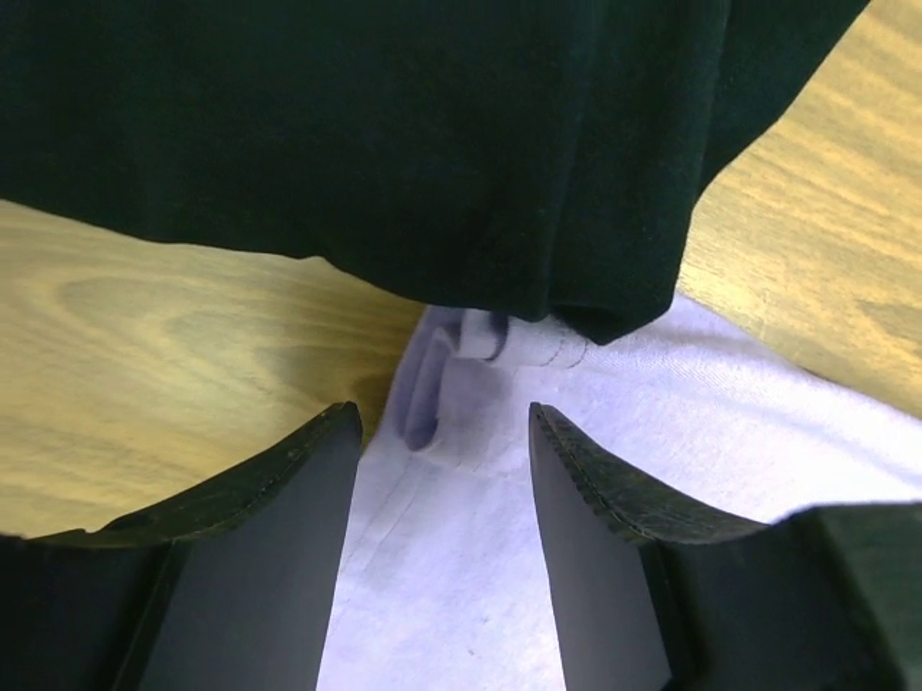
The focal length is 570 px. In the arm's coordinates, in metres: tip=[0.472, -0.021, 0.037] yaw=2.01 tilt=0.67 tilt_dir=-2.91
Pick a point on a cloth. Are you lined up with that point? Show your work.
Cloth: pixel (507, 157)
Where the gripper would land if it went straight down: (439, 404)
Offset right in the picture ≈ 0.009 m
Offset up in the picture ≈ 0.061 m
Picture right, in the arm's axes = (cos(yaw), sin(yaw)) = (cos(2.01), sin(2.01)) = (-0.425, 0.905)
Picture up, in the arm's axes = (-sin(yaw), cos(yaw)) = (-0.905, -0.425)
Move = offset right · picture right + offset up · picture up = 0.009 · (-0.425, 0.905) + 0.061 · (-0.905, -0.425) = (-0.059, -0.018) m
Goal = tip + move = (0.472, -0.021) + (-0.059, -0.018) = (0.413, -0.039) m
Distance to move = √((-0.059)² + (-0.018)²) = 0.062 m
Lined up (within 0.02 m)? 0.062 ≥ 0.02, so no
